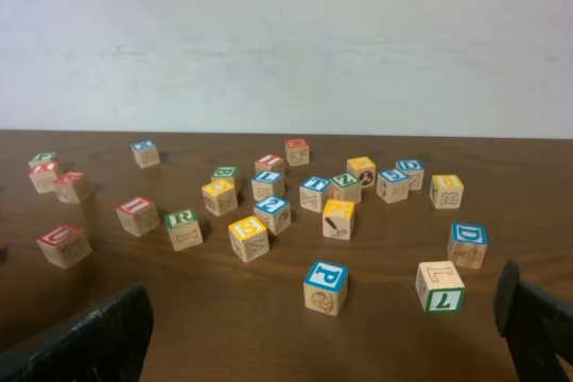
**When pixel columns are numbered from the right, which object has the smaller column index, the block at (325, 284) or the yellow-topped cube at (219, 191)?
(A) the block (B) the yellow-topped cube**
A

**If the box drawn around the yellow-faced cube at (447, 187) is expanded until it covers the block at (325, 284) too, which vertical edge of the box stays where it was, the left or right one?
(A) left (B) right**
B

**In a swap of the yellow-topped cube at (219, 191) and the yellow-faced cube at (447, 187), is the yellow-topped cube at (219, 191)'s trip across the image toward the left or right?
(A) left (B) right**
B

**Would the yellow-topped cube at (219, 191) have a smaller row number than the block at (325, 284) in an image array where row 0 is the top?
(A) yes (B) no**
A

